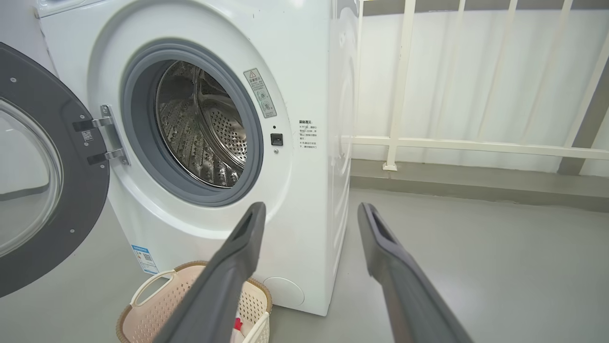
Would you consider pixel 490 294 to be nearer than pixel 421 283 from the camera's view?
No

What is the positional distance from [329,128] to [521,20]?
3.836ft

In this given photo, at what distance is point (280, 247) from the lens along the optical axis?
0.490 meters

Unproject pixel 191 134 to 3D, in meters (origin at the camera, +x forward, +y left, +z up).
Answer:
(0.735, 0.349, 0.109)

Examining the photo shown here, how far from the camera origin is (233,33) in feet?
1.181

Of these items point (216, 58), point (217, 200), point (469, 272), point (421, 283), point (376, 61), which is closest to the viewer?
point (421, 283)

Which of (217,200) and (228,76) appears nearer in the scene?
(228,76)

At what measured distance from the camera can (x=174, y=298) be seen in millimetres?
564

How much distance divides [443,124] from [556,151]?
53.4 centimetres

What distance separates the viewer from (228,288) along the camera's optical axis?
0.066 metres

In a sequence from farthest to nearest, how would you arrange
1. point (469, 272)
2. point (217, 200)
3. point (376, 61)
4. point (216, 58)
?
point (376, 61)
point (469, 272)
point (217, 200)
point (216, 58)

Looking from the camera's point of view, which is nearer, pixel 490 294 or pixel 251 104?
pixel 251 104

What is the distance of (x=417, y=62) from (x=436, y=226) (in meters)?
0.731

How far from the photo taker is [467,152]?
1.212m

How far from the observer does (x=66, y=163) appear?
441 mm

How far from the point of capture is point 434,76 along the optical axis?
1.060 metres

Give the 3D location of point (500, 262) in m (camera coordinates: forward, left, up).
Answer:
(0.721, -0.634, -0.300)

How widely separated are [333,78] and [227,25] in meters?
0.183

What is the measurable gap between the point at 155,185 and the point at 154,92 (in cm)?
21.7

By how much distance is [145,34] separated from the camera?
0.403 metres

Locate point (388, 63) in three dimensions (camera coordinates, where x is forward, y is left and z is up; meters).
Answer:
(1.070, -0.399, 0.485)

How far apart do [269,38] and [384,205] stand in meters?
0.914

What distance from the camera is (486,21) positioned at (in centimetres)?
94.0
